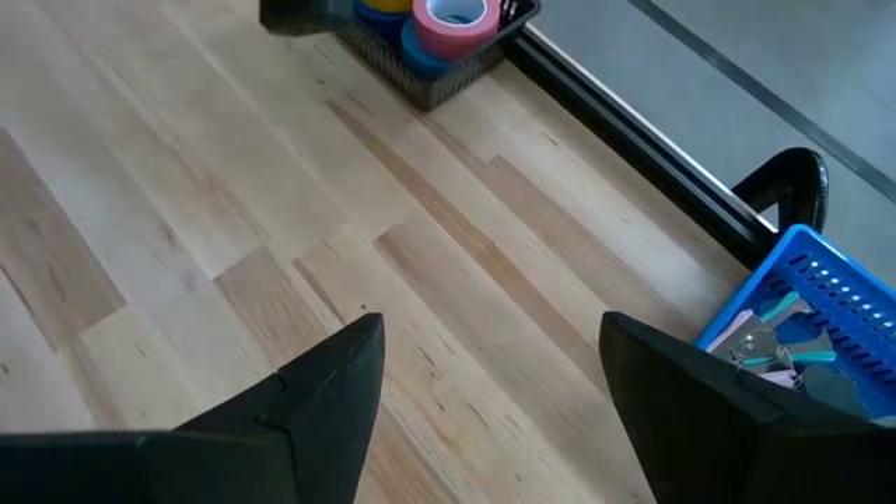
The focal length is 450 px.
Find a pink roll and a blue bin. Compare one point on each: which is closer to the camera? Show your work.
Pink roll: pixel (455, 23), depth ≈ 32.0 cm
Blue bin: pixel (804, 266), depth ≈ 27.1 cm
Compare the depths: 27.1 < 32.0
Closer: blue bin
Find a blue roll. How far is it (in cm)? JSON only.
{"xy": [427, 67], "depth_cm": 32.6}
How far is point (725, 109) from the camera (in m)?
1.507
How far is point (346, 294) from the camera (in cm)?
28.3
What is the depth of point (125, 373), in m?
0.255
